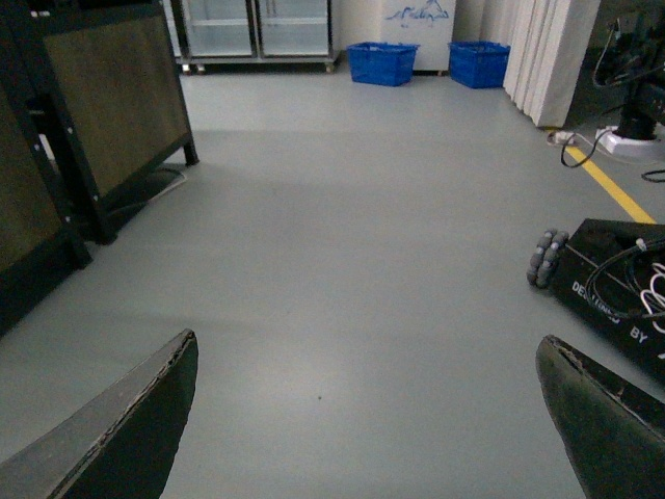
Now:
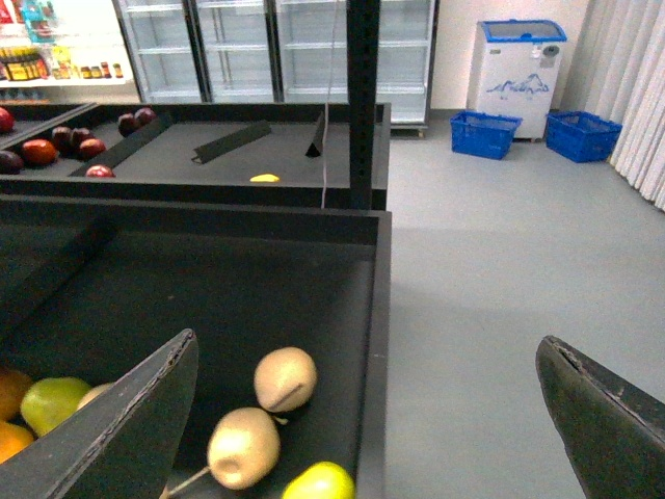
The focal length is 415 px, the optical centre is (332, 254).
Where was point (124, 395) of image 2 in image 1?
on the gripper
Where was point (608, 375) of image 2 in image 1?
on the gripper
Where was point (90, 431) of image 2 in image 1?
on the gripper
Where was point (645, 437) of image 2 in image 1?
on the gripper
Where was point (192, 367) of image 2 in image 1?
on the gripper
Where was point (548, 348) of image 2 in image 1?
on the gripper
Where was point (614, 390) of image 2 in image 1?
on the gripper
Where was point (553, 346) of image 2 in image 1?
on the gripper
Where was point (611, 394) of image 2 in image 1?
on the gripper
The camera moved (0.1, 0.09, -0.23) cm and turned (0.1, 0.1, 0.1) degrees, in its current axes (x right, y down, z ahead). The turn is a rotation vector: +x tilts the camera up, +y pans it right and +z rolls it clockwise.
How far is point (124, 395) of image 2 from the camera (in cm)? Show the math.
Same point in image 1: it moves with the camera, so can't triangulate
Depth by eye ≈ 7.5 cm
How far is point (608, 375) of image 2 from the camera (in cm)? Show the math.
Same point in image 1: it moves with the camera, so can't triangulate
Depth by eye ≈ 8.2 cm
